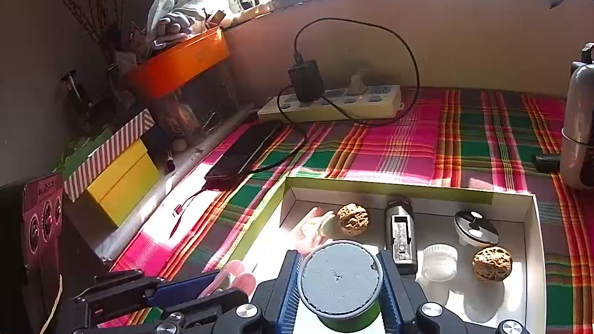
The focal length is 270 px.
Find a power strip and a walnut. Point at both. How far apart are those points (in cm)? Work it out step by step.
Power strip: at (380, 102), depth ~ 39.1 cm
Walnut: at (353, 218), depth ~ 23.7 cm
Offset in the image plane ~ 16.5 cm
Depth offset = 39.1 - 23.7 = 15.4 cm
Total distance = sqrt(offset in the image plane**2 + depth offset**2) = sqrt(16.5**2 + 15.4**2) = 22.6 cm
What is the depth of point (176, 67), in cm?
41.0
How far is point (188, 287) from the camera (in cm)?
15.3
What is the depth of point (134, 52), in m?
0.39
